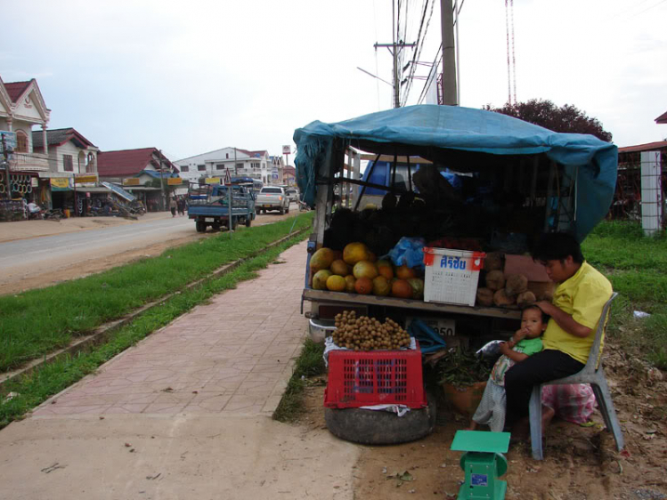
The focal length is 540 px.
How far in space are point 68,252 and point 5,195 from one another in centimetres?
1998

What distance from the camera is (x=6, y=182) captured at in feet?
111

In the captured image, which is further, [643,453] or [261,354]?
[261,354]

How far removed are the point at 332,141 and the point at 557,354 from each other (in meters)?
2.40

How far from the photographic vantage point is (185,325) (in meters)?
7.49

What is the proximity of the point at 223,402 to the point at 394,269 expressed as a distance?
1844mm

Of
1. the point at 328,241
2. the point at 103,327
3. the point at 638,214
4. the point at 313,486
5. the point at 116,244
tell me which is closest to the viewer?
the point at 313,486

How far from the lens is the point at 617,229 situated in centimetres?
1387

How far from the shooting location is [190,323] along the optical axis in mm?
7600

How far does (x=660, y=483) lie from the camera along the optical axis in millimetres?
3164

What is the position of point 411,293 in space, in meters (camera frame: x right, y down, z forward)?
(0.64, 0.35, 4.40)

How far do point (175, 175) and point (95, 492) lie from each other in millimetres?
69215

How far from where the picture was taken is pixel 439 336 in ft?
14.9

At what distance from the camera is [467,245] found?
456 cm

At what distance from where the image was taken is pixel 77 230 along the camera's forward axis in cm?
2974

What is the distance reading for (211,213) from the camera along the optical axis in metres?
23.4

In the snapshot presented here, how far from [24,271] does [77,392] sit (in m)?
9.88

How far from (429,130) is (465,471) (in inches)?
100

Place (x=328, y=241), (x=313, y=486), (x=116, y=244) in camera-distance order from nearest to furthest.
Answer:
(x=313, y=486) < (x=328, y=241) < (x=116, y=244)

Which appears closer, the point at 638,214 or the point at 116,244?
the point at 638,214

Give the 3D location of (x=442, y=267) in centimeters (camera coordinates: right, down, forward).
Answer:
(83, 13, 416)

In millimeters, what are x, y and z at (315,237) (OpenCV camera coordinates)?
(-168, -113, 5105)

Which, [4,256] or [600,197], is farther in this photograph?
[4,256]
